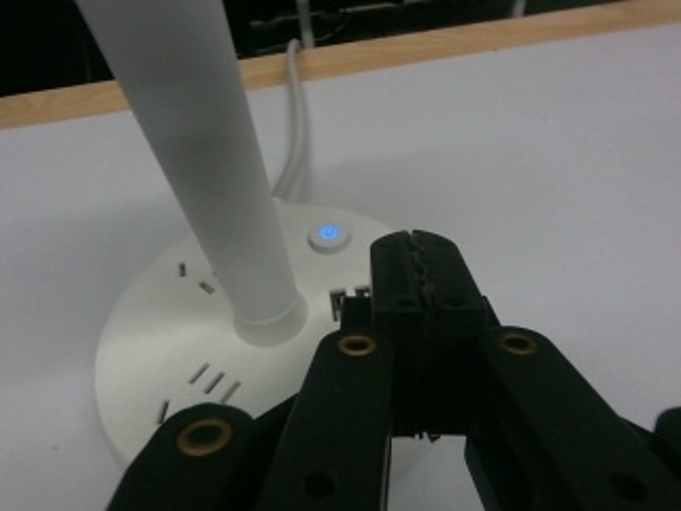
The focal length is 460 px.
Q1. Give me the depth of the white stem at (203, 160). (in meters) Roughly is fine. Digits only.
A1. 0.10

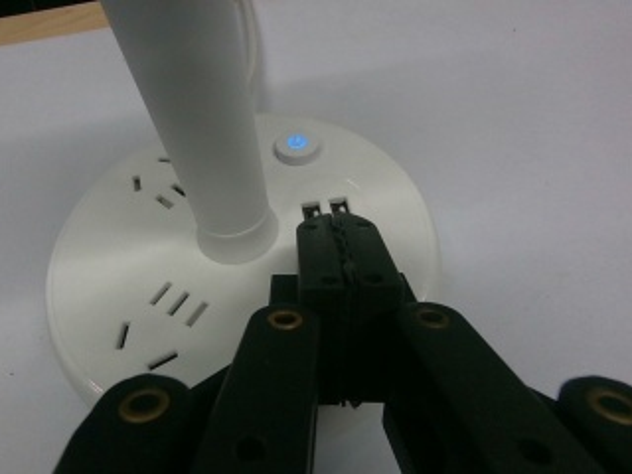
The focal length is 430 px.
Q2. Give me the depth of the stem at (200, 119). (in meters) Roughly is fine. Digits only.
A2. 0.08

